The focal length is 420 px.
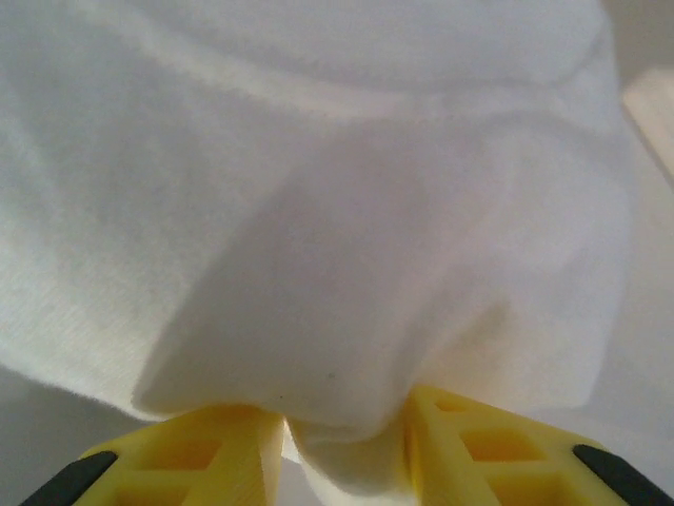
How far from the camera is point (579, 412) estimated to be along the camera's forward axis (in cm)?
16.8

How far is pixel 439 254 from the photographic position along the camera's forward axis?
0.414 ft

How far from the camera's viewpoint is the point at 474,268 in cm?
13.5

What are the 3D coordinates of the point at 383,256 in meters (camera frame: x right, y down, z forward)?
(0.012, 0.001, 0.110)

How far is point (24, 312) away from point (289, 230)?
0.06m

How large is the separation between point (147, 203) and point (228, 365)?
39mm

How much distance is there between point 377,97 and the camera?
128 millimetres

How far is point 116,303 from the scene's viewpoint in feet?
0.27

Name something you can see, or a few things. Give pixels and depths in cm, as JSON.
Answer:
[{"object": "t-shirt", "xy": [316, 210], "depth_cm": 10.3}]

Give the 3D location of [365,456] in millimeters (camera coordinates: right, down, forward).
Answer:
(6, 41, 83)

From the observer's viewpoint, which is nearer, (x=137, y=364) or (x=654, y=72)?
(x=137, y=364)

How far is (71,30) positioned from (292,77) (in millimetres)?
51

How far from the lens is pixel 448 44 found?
144mm

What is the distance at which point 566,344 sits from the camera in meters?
0.16

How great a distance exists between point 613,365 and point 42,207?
214 mm

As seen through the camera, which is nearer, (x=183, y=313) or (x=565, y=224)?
(x=183, y=313)

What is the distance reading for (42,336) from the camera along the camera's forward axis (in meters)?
0.08

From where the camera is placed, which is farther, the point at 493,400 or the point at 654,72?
the point at 654,72
